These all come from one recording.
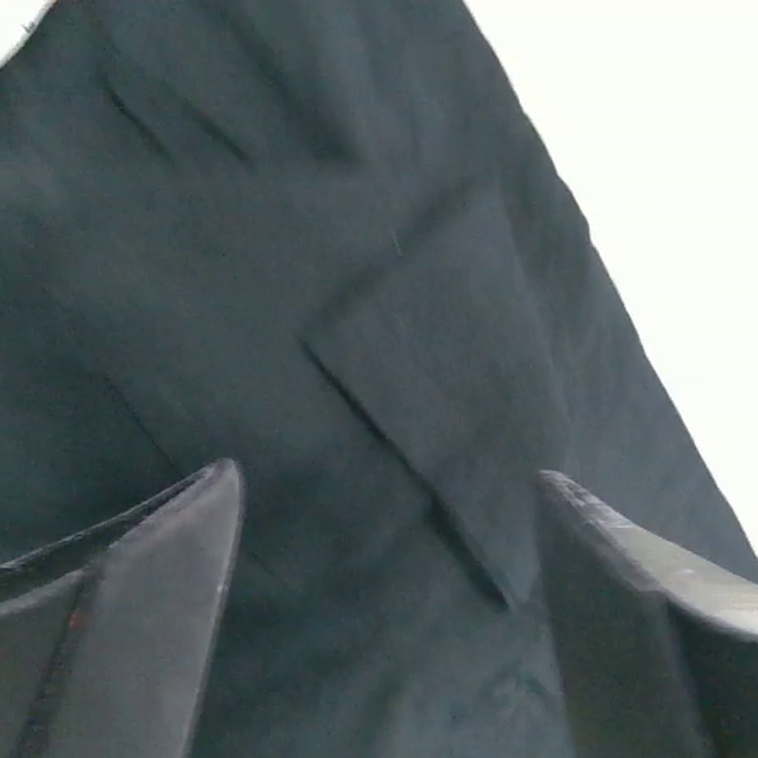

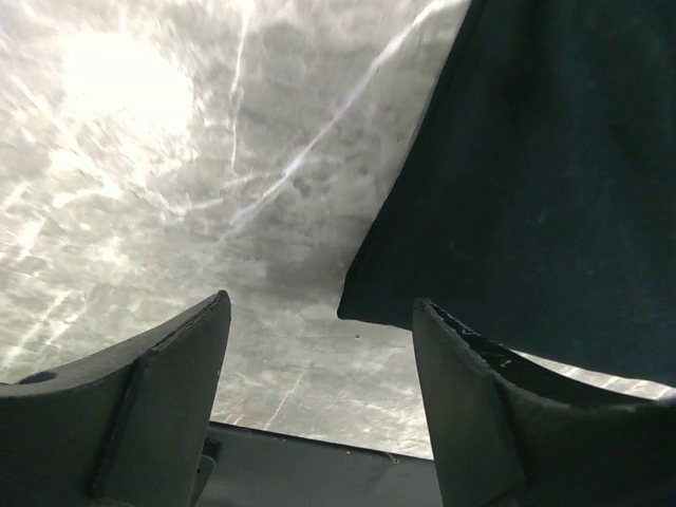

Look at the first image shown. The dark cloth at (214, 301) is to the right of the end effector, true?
No
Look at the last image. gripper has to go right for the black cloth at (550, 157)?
Yes
